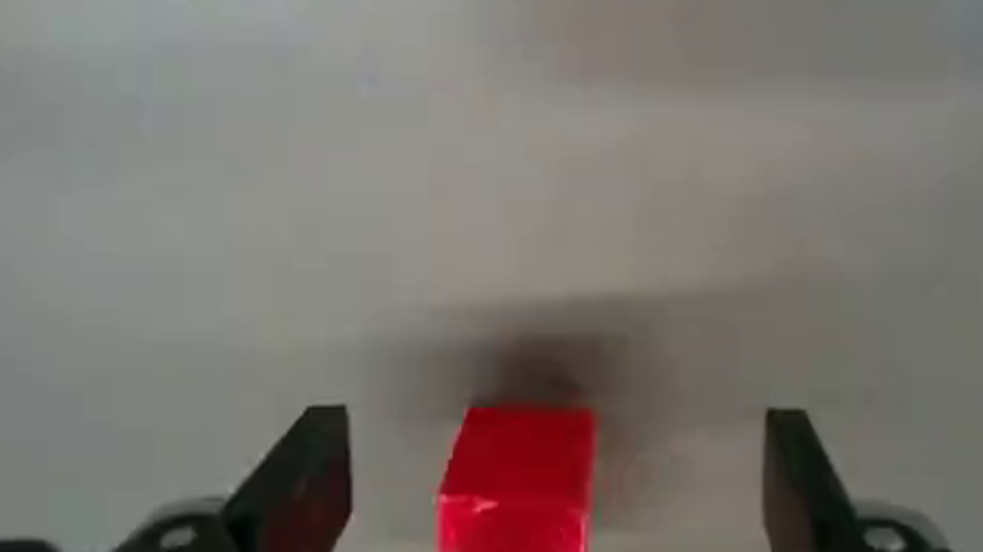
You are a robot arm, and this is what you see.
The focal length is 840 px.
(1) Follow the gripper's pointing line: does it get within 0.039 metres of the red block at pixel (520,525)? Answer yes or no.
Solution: Yes
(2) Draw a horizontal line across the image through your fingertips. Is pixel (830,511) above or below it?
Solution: Below
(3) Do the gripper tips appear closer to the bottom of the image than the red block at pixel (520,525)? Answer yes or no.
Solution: No
